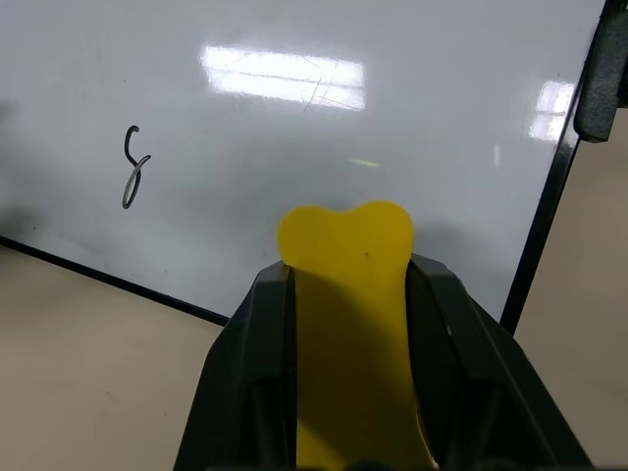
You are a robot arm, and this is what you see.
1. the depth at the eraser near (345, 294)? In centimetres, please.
Roughly 8.8 centimetres
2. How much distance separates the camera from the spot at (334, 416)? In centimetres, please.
Roughly 8.6 centimetres
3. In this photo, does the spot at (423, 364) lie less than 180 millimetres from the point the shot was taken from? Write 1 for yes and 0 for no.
1
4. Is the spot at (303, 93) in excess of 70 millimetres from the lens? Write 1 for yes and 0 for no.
1
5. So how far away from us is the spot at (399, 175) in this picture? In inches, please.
Roughly 5.8 inches
